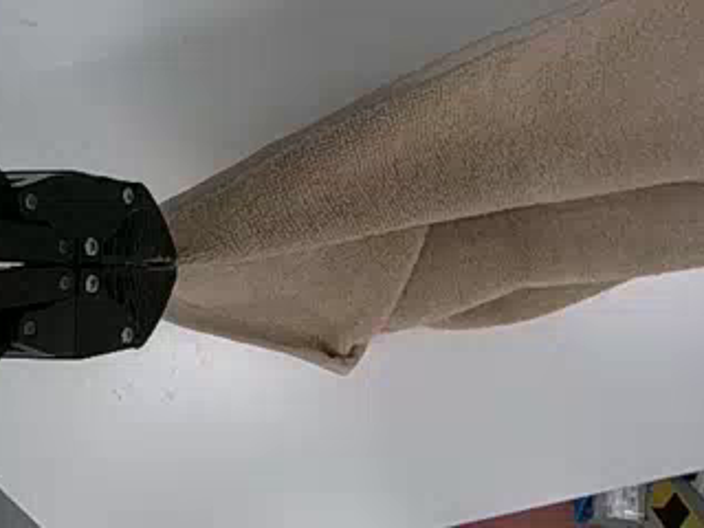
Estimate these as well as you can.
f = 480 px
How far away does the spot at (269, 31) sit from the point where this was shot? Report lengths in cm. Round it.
23 cm.
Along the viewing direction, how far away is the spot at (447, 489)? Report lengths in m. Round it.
0.44 m.
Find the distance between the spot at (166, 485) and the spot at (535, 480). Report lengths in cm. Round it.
33 cm.
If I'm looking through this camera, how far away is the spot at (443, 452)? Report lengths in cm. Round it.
41 cm.
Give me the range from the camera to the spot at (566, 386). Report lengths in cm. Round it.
38 cm.
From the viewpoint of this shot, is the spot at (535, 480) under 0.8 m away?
Yep.
